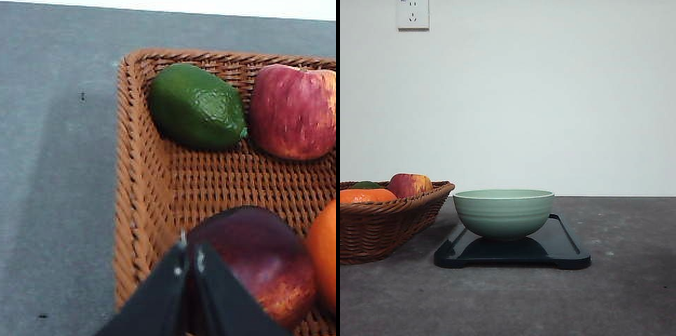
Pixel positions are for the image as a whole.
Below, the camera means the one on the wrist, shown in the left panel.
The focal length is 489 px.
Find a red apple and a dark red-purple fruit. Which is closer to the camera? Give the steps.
Red apple: at (297, 110), depth ≈ 33.9 cm
Dark red-purple fruit: at (259, 261), depth ≈ 20.5 cm
Comparison: 20.5 < 33.9
Closer: dark red-purple fruit
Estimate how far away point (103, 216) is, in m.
0.319
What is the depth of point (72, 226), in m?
0.309
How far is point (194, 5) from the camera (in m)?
0.718
